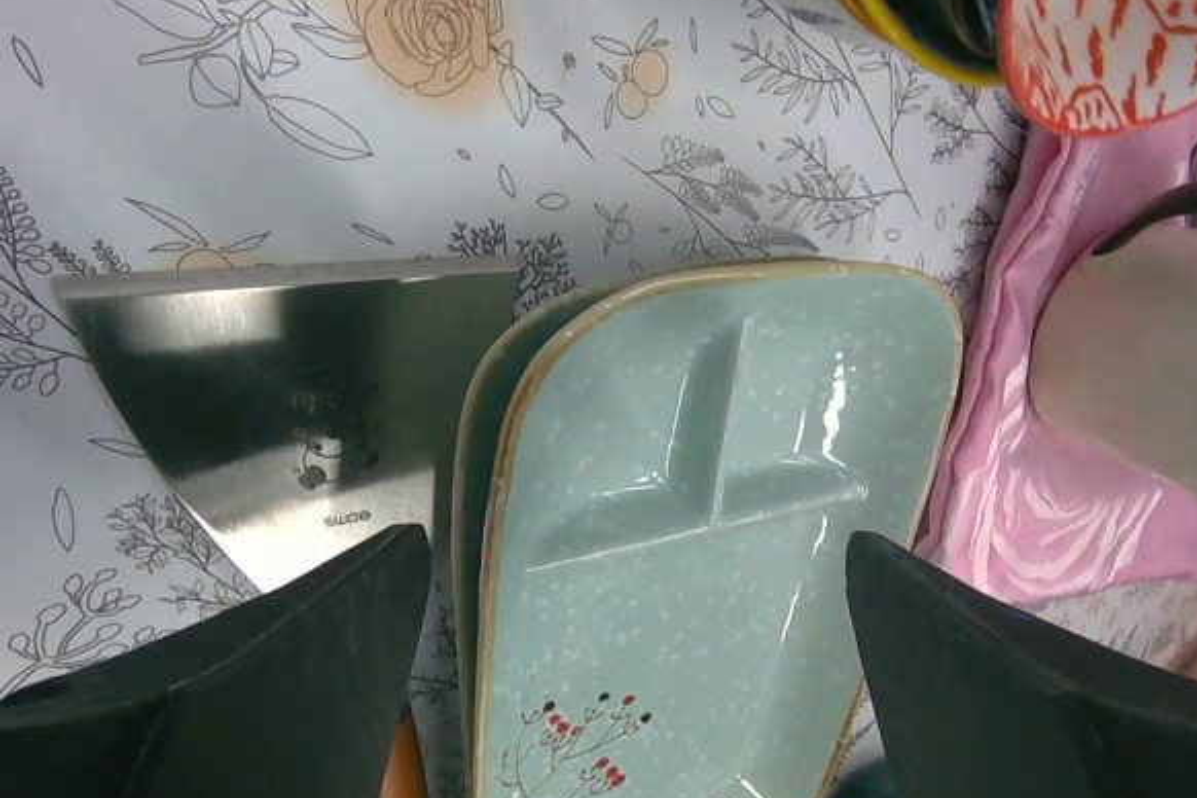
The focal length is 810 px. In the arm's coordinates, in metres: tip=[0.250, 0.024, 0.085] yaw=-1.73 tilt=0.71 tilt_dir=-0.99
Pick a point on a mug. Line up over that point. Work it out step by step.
Mug: at (1177, 332)
Spot straight below the gripper: (550, 479)
Gap right in the picture ~ 0.205 m
Gap up in the picture ~ 0.009 m
Picture right, in the arm's axes = (cos(yaw), sin(yaw)) = (cos(-1.73), sin(-1.73)) = (-0.159, -0.987)
Picture up, in the arm's axes = (-sin(yaw), cos(yaw)) = (0.987, -0.159)
Move = gap right * picture right + gap up * picture up = 0.205 * (-0.159, -0.987) + 0.009 * (0.987, -0.159) = (-0.024, -0.204) m
Target = tip + move = (0.250, 0.024) + (-0.024, -0.204) = (0.226, -0.180) m
Distance to move = sqrt((-0.024)**2 + (-0.204)**2) = 0.205 m
Lined up to begin with (within 0.02 m)? 0.205 >= 0.02, so no
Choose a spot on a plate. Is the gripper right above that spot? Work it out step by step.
Plate: at (729, 418)
Spot straight below the gripper: (550, 479)
Gap right in the picture ~ 0.047 m
Gap up in the picture ~ 0.004 m
Picture right, in the arm's axes = (cos(yaw), sin(yaw)) = (cos(-1.73), sin(-1.73)) = (-0.159, -0.987)
Picture up, in the arm's axes = (-sin(yaw), cos(yaw)) = (0.987, -0.159)
Move = gap right * picture right + gap up * picture up = 0.047 * (-0.159, -0.987) + 0.004 * (0.987, -0.159) = (-0.004, -0.047) m
Target = tip + move = (0.250, 0.024) + (-0.004, -0.047) = (0.246, -0.023) m
Distance to move = sqrt((-0.004)**2 + (-0.047)**2) = 0.047 m
Lined up (within 0.02 m)? 0.047 >= 0.02, so no
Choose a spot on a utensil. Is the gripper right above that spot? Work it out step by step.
Utensil: at (291, 393)
Spot straight below the gripper: (550, 479)
Gap right in the picture ~ -0.046 m
Gap up in the picture ~ 0.019 m
Picture right, in the arm's axes = (cos(yaw), sin(yaw)) = (cos(-1.73), sin(-1.73)) = (-0.159, -0.987)
Picture up, in the arm's axes = (-sin(yaw), cos(yaw)) = (0.987, -0.159)
Move = gap right * picture right + gap up * picture up = -0.046 * (-0.159, -0.987) + 0.019 * (0.987, -0.159) = (0.026, 0.042) m
Target = tip + move = (0.250, 0.024) + (0.026, 0.042) = (0.276, 0.066) m
Distance to move = sqrt(0.026**2 + 0.042**2) = 0.049 m
Lined up (within 0.02 m)? 0.049 >= 0.02, so no
